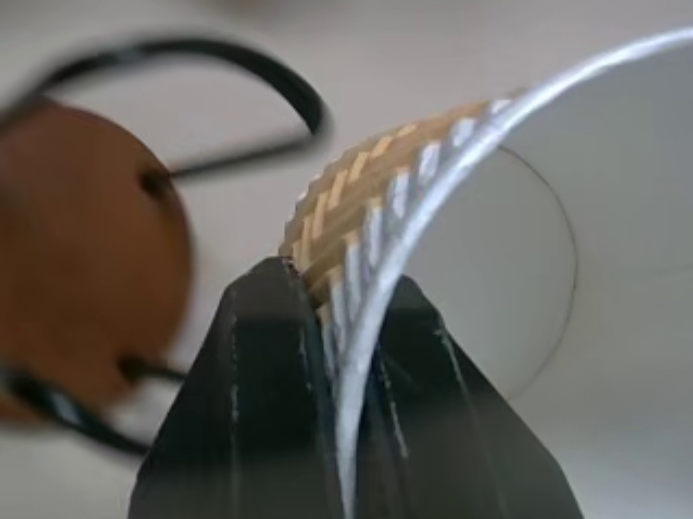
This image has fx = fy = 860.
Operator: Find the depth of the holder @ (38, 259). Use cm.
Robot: 26.7 cm.
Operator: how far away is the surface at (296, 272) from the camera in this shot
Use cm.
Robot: 8.4 cm.
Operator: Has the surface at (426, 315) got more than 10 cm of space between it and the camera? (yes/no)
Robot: No.
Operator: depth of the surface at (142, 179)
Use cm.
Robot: 29.0 cm.
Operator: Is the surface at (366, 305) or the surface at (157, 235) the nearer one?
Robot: The surface at (366, 305).
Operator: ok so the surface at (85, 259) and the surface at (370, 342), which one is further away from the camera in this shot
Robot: The surface at (85, 259).
